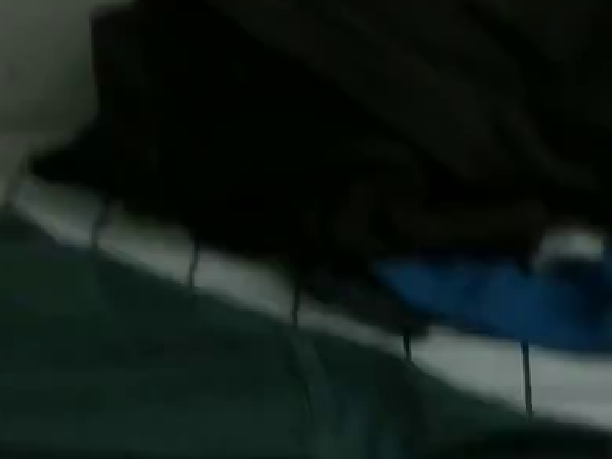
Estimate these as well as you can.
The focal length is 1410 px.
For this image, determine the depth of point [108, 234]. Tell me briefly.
Around 537 mm.
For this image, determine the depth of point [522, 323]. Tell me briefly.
Around 471 mm.
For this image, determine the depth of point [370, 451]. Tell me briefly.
Around 432 mm.
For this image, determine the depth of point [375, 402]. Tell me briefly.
Around 445 mm.
